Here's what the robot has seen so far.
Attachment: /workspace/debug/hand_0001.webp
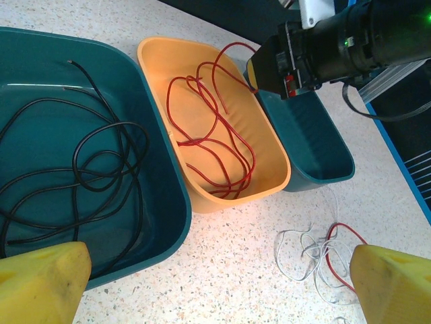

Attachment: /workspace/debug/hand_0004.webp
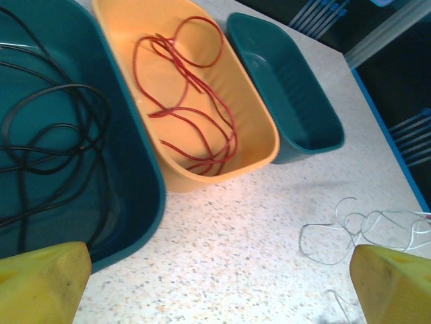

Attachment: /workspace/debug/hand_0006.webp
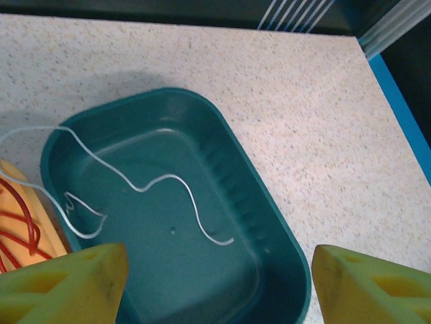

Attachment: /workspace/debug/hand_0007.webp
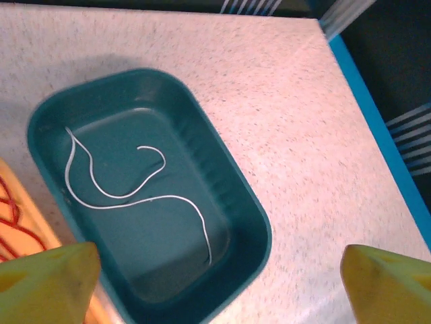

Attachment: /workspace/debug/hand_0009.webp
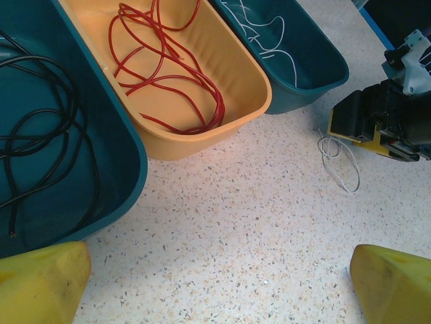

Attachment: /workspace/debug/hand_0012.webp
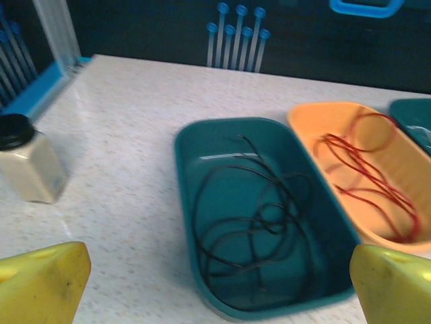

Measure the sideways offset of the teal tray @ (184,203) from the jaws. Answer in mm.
34 to the left

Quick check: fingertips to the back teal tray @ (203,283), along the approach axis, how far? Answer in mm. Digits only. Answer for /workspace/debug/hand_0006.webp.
110

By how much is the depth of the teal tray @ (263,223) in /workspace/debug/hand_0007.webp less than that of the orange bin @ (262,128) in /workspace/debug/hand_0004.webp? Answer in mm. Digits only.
48

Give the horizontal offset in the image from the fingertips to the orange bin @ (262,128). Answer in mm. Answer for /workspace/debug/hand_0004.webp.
52 to the right

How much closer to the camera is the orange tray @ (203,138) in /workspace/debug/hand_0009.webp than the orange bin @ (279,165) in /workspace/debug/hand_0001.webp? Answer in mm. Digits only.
136

